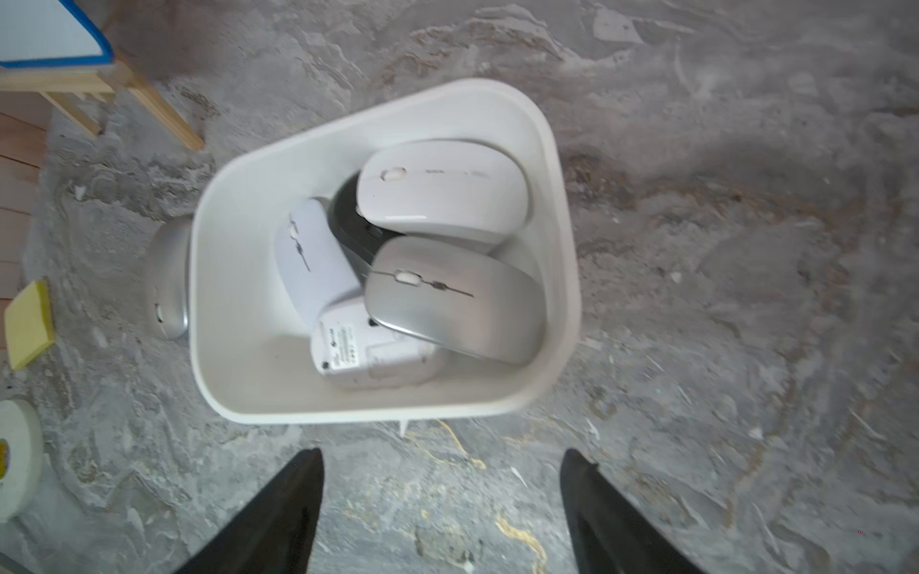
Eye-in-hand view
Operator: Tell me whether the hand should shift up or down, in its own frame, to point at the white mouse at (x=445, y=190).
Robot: up
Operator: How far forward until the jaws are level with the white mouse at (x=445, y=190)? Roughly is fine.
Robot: 13 centimeters
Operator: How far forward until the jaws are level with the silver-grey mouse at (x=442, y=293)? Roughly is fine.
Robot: 10 centimeters
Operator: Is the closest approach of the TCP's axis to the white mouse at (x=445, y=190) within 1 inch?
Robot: no
